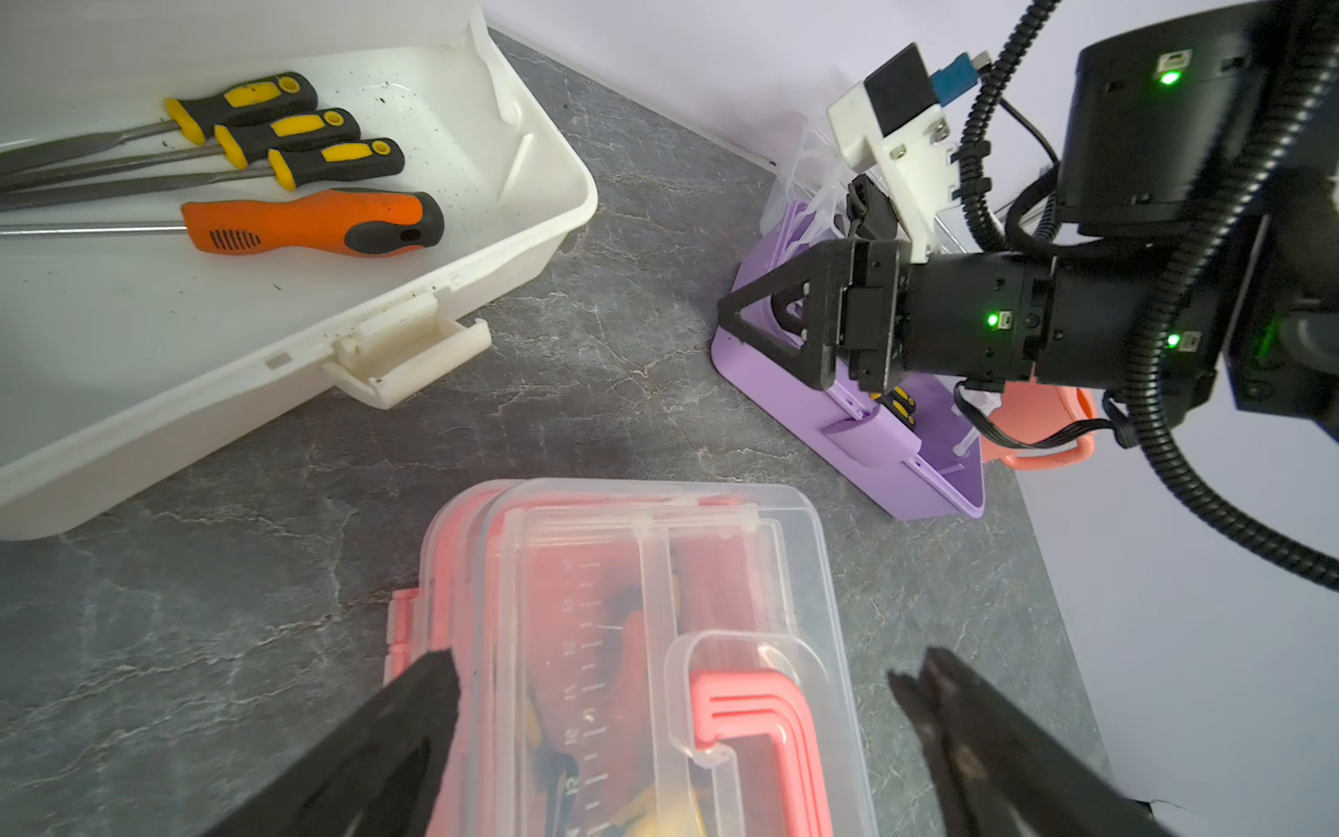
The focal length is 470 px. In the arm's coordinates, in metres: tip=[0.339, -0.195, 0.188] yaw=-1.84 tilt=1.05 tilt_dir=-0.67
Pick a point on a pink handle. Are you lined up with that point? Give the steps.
Pink handle: pixel (746, 704)
Going straight down, the gripper lands at: (469, 665)
Offset right in the picture ≈ 0.065 m
Offset up in the picture ≈ -0.010 m
Picture right, in the arm's axes = (cos(yaw), sin(yaw)) = (cos(-1.84), sin(-1.84)) = (-0.266, -0.964)
Picture up, in the arm's axes = (-sin(yaw), cos(yaw)) = (0.964, -0.266)
Move = offset right × picture right + offset up × picture up = 0.065 × (-0.266, -0.964) + (-0.010) × (0.964, -0.266) = (-0.027, -0.060) m
Goal = tip + move = (0.339, -0.195) + (-0.027, -0.060) = (0.312, -0.255) m
Distance to move = √((-0.027)² + (-0.060)²) = 0.066 m
Lined up (within 0.02 m)? 0.066 ≥ 0.02, so no
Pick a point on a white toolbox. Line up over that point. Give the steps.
White toolbox: pixel (164, 344)
Going straight down, the gripper lands at: (469, 665)
Offset right in the picture ≈ -0.143 m
Offset up in the picture ≈ 0.113 m
Picture right, in the arm's axes = (cos(yaw), sin(yaw)) = (cos(-1.84), sin(-1.84)) = (-0.266, -0.964)
Picture up, in the arm's axes = (-sin(yaw), cos(yaw)) = (0.964, -0.266)
Move = offset right × picture right + offset up × picture up = -0.143 × (-0.266, -0.964) + 0.113 × (0.964, -0.266) = (0.147, 0.108) m
Goal = tip + move = (0.339, -0.195) + (0.147, 0.108) = (0.486, -0.087) m
Distance to move = √(0.147² + 0.108²) = 0.182 m
Lined up before moving (within 0.02 m)? 0.182 ≥ 0.02, so no
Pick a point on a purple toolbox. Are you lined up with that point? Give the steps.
Purple toolbox: pixel (904, 466)
Going straight down, the gripper lands at: (469, 665)
Offset right in the picture ≈ 0.288 m
Offset up in the picture ≈ 0.131 m
Picture right, in the arm's axes = (cos(yaw), sin(yaw)) = (cos(-1.84), sin(-1.84)) = (-0.266, -0.964)
Picture up, in the arm's axes = (-sin(yaw), cos(yaw)) = (0.964, -0.266)
Move = offset right × picture right + offset up × picture up = 0.288 × (-0.266, -0.964) + 0.131 × (0.964, -0.266) = (0.050, -0.312) m
Goal = tip + move = (0.339, -0.195) + (0.050, -0.312) = (0.389, -0.507) m
Distance to move = √(0.050² + (-0.312)²) = 0.316 m
Lined up (within 0.02 m)? 0.316 ≥ 0.02, so no
